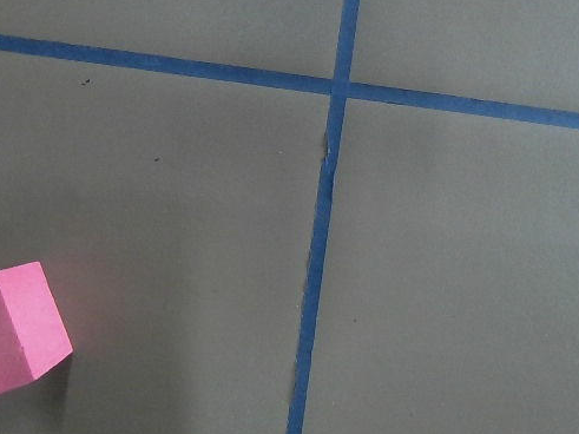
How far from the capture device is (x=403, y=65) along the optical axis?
13.79 inches

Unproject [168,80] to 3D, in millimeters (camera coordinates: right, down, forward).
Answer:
(-76, -85, 342)

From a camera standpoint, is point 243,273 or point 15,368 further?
point 243,273

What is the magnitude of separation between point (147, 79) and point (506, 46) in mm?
229

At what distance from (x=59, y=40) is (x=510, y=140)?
292 millimetres

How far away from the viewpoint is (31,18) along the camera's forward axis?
13.27 inches

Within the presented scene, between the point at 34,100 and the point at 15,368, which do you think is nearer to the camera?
the point at 15,368

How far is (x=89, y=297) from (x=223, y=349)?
91 mm

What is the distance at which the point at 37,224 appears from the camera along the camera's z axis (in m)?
0.340

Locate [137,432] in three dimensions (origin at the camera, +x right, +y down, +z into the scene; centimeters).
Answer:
(-9.8, 13.8, 34.5)

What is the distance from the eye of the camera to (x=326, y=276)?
1.148 ft

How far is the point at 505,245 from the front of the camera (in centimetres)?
35.6

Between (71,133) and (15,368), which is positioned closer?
(15,368)

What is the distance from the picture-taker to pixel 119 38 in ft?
1.116

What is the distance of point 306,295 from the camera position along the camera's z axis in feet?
1.147

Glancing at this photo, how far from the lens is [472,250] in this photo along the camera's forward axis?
1.165 feet

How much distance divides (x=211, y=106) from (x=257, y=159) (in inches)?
1.73

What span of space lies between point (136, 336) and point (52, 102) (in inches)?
6.16

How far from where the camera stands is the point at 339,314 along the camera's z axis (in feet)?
1.152

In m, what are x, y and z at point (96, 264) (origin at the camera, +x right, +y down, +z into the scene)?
(-0.122, 0.030, 0.342)

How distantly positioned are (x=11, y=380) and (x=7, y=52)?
198 mm
